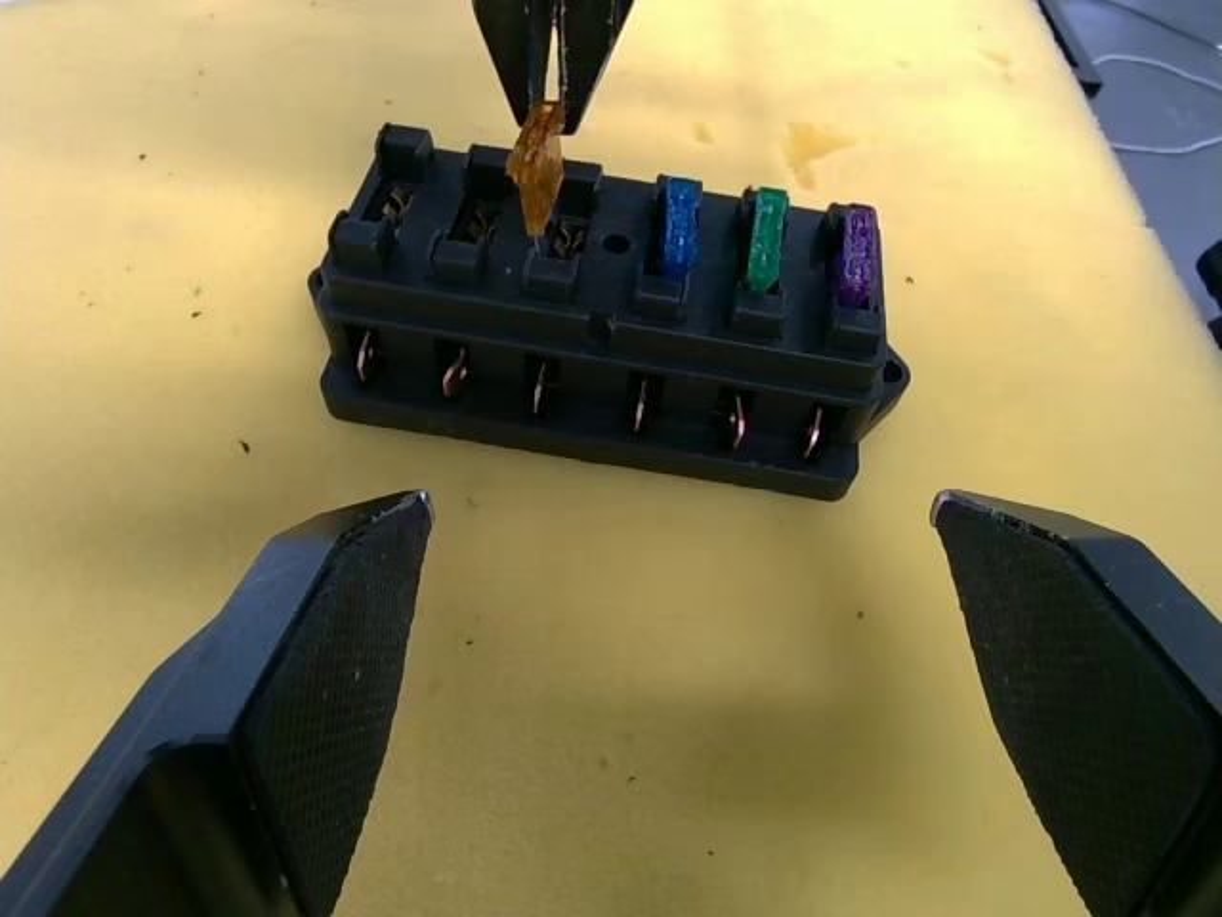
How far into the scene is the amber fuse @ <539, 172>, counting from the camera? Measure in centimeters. 12.0
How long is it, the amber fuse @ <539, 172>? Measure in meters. 0.021
